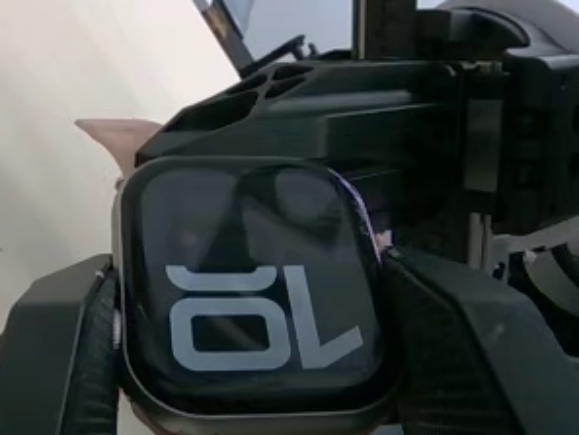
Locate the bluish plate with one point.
I can't see the bluish plate here.
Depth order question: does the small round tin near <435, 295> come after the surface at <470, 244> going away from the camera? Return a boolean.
I don't see the small round tin anywhere in the frame.
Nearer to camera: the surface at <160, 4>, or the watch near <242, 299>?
In the comparison between the surface at <160, 4> and the watch near <242, 299>, the closer to the camera is the watch near <242, 299>.
